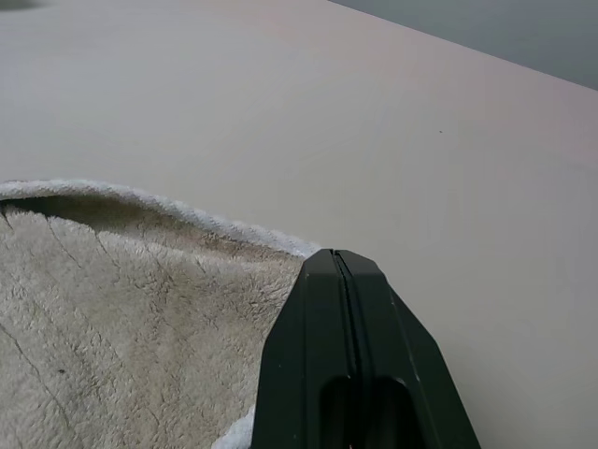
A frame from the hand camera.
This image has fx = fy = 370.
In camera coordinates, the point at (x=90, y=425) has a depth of 8cm.
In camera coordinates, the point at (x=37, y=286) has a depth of 10cm.
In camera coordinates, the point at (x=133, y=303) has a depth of 10cm.
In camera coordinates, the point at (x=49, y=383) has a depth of 9cm.
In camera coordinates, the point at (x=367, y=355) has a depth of 6cm.
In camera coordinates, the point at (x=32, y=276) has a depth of 10cm.
